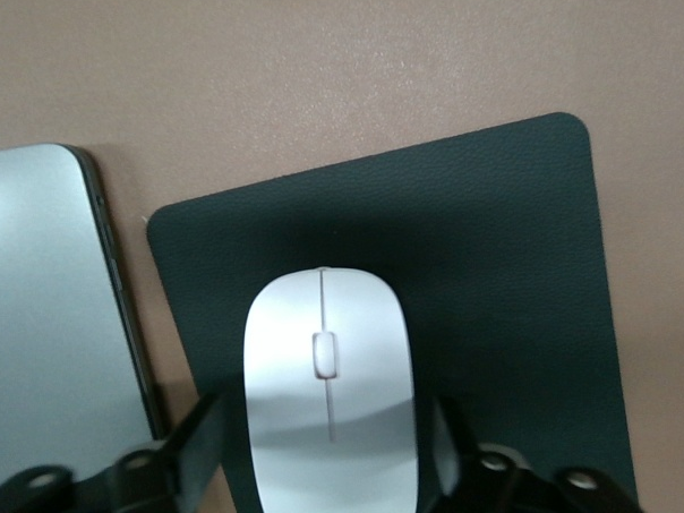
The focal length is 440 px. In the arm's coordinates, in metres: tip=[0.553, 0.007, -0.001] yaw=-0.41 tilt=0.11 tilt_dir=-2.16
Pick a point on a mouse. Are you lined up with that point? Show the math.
Mouse: pixel (326, 353)
Going straight down, the gripper lands at: (329, 412)
Offset right in the image ≈ 0.001 m
Offset up in the image ≈ 0.029 m
Image right, in the arm's axes = (cos(yaw), sin(yaw)) = (cos(-0.41), sin(-0.41)) = (0.917, -0.399)
Image up, in the arm's axes = (-sin(yaw), cos(yaw)) = (0.399, 0.917)
Move = offset right × image right + offset up × image up = 0.001 × (0.917, -0.399) + 0.029 × (0.399, 0.917) = (0.012, 0.026) m
Target = tip + move = (0.553, 0.007) + (0.012, 0.026) = (0.565, 0.033) m
Length of the move = √(0.012² + 0.026²) = 0.029 m
Lined up (within 0.02 m)? 0.029 ≥ 0.02, so no
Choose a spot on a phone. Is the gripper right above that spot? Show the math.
Phone: pixel (73, 399)
Going straight down, the gripper lands at: (329, 412)
Offset right in the image ≈ -0.095 m
Offset up in the image ≈ 0.008 m
Image right, in the arm's axes = (cos(yaw), sin(yaw)) = (cos(-0.41), sin(-0.41)) = (0.917, -0.399)
Image up, in the arm's axes = (-sin(yaw), cos(yaw)) = (0.399, 0.917)
Move = offset right × image right + offset up × image up = -0.095 × (0.917, -0.399) + 0.008 × (0.399, 0.917) = (-0.084, 0.045) m
Target = tip + move = (0.553, 0.007) + (-0.084, 0.045) = (0.469, 0.052) m
Length of the move = √((-0.084)² + 0.045²) = 0.095 m
Lined up (within 0.02 m)? 0.095 ≥ 0.02, so no
